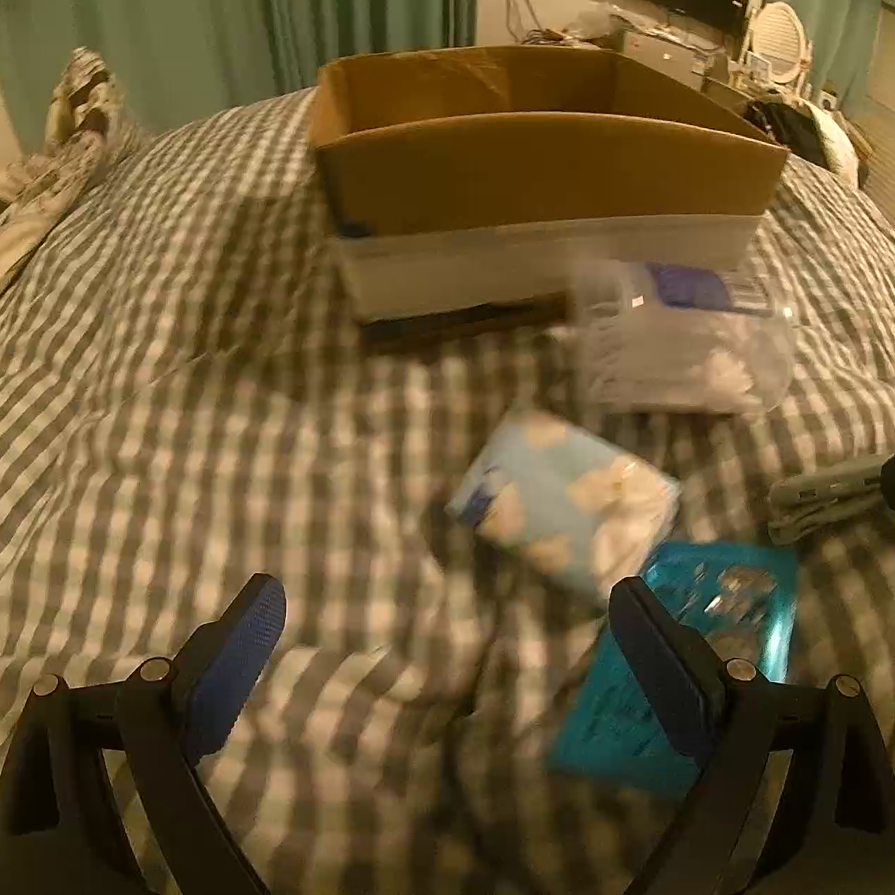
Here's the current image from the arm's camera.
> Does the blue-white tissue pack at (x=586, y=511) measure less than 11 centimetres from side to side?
yep
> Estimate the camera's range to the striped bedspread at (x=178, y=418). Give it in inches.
about 6.8 inches
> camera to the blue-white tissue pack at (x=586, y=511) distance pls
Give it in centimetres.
about 13.2 centimetres
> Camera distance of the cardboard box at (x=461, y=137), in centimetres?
about 10.7 centimetres
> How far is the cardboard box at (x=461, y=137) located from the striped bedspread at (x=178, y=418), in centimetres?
about 16.5 centimetres
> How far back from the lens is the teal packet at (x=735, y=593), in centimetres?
about 11.8 centimetres
